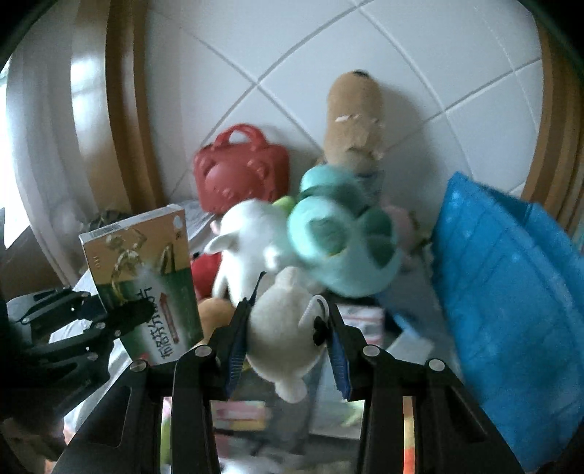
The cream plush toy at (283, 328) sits 96 millimeters from the camera.
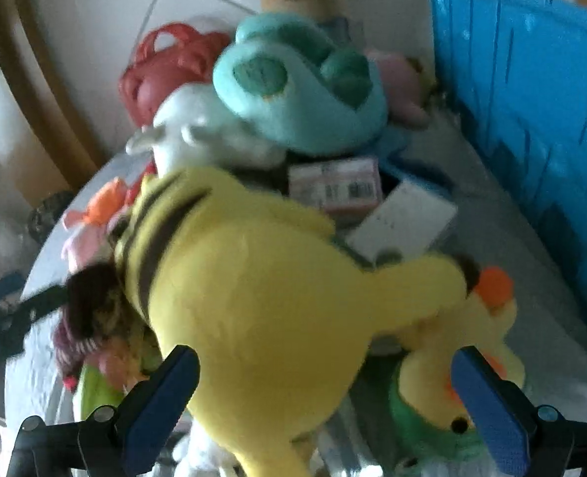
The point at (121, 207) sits 477 millimeters from the camera.
